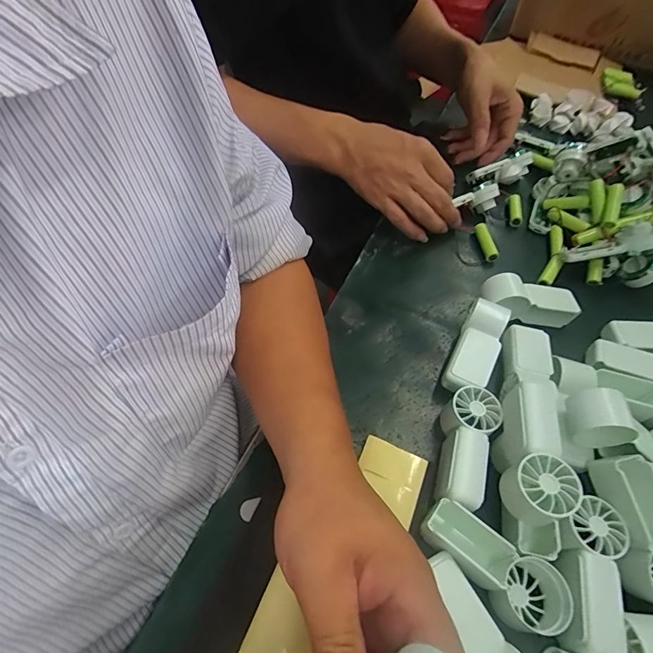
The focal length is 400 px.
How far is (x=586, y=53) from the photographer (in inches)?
31.45

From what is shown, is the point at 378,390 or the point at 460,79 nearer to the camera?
the point at 378,390

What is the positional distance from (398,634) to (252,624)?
115 millimetres

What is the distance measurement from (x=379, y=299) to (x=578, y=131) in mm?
502

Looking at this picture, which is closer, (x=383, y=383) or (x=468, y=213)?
(x=383, y=383)

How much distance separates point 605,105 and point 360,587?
0.864 m

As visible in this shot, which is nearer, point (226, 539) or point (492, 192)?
point (226, 539)

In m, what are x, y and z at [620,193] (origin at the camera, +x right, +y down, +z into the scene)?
(0.336, -0.151, 0.460)

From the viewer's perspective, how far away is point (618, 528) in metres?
0.272

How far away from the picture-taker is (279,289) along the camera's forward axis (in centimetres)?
31.0

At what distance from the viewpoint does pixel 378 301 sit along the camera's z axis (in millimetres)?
407

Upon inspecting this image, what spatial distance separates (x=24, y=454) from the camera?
0.188m

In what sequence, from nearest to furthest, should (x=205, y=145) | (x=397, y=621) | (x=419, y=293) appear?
(x=397, y=621)
(x=205, y=145)
(x=419, y=293)

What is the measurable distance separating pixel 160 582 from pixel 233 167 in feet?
0.926

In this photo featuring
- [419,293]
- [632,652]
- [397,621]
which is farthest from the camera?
[419,293]

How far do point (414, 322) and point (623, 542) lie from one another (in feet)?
0.739

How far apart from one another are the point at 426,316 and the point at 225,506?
0.250m

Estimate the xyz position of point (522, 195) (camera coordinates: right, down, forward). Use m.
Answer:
(0.261, -0.174, 0.536)

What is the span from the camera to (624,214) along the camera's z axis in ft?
1.540

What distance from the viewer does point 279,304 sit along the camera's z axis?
303 mm

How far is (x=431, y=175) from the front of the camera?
43.1 centimetres

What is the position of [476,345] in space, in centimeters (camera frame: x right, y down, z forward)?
(13.6, 1.8, 36.5)

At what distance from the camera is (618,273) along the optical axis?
0.454 metres
